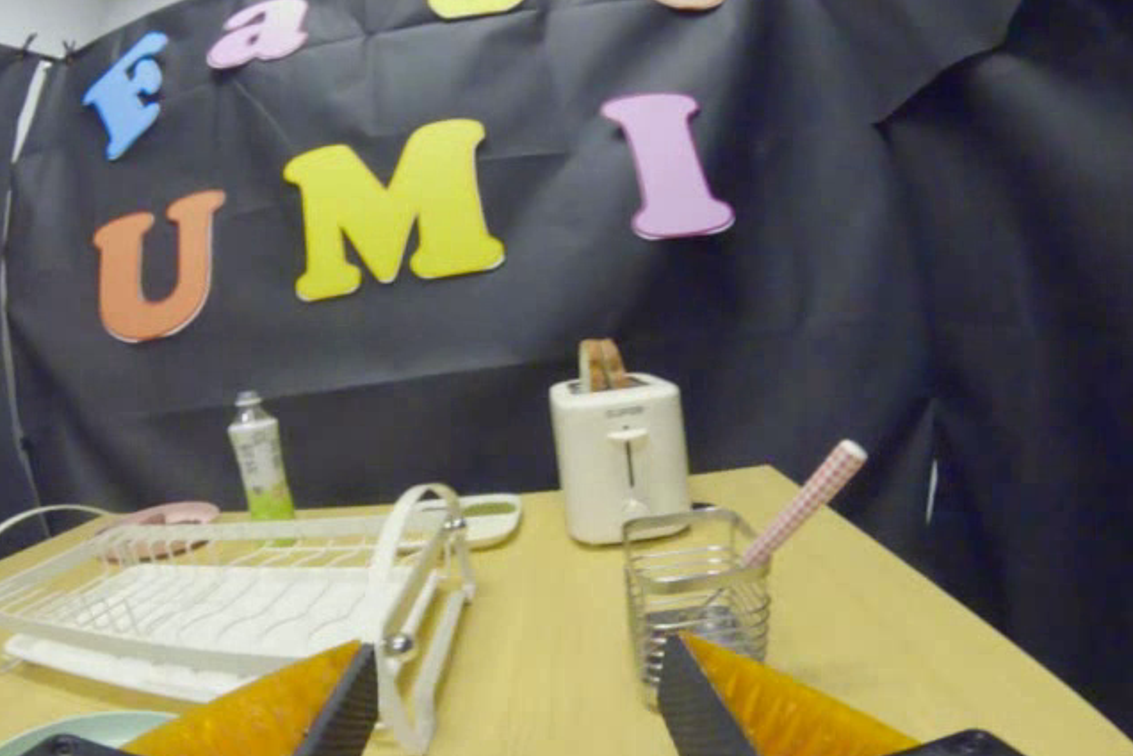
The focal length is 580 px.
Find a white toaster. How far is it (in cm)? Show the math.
Location: (622, 459)
Opposite edges: (558, 465), (684, 450)
Span in the image = √((684 - 558)² + (465 - 450)²) = 127 px
True span ≈ 12.0 cm
Distance from the camera = focal length · true span / span in the image = 580 · 12.0 / 127 = 54.8 cm
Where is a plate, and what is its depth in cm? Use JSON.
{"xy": [116, 726], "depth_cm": 22.4}
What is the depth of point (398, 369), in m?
0.88
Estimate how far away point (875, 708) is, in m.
0.23
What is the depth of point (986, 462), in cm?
65.9
